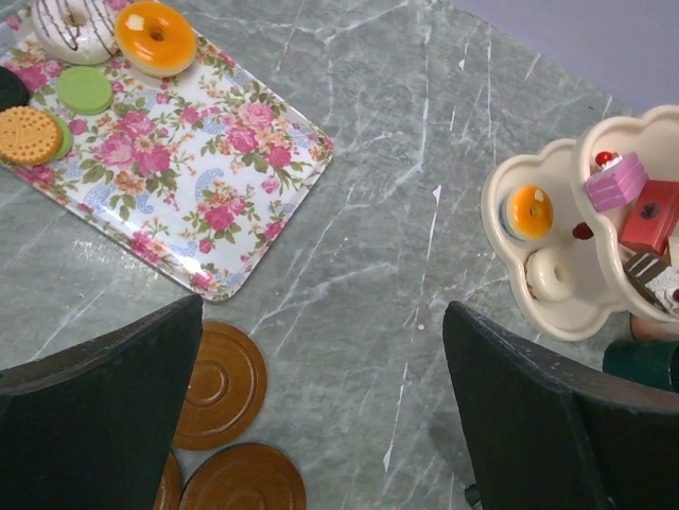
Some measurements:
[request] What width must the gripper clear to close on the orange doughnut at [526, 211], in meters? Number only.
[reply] 0.068
